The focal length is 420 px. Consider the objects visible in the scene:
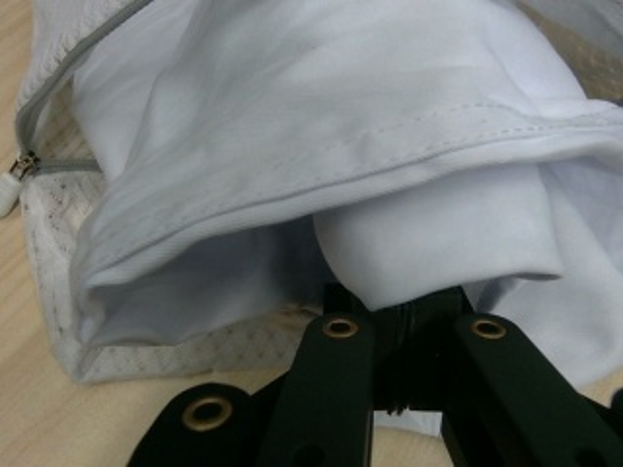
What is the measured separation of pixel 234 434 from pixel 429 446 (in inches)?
4.49

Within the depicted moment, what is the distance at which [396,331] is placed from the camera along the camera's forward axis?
3.01 inches

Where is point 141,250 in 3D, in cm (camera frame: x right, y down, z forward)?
(-2.7, 0.3, 7.0)

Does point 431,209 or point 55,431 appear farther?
point 55,431

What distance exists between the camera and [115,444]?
0.143 m

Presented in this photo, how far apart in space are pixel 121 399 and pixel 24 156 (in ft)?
0.335

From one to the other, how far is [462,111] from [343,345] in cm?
4.0

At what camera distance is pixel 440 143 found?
0.060m

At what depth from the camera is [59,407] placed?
14.7 centimetres

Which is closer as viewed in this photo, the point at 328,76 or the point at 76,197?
the point at 328,76

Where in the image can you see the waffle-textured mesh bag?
[180,337]

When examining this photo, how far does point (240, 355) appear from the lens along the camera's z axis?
14.6 cm

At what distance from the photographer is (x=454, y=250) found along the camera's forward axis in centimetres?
6.6

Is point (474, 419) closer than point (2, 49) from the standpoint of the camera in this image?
Yes

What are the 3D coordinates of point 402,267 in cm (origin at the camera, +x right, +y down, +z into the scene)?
(1.5, 0.5, 6.7)

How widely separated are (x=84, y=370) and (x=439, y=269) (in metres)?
0.134

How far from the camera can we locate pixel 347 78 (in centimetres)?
7.2

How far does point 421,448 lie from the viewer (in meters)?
0.141
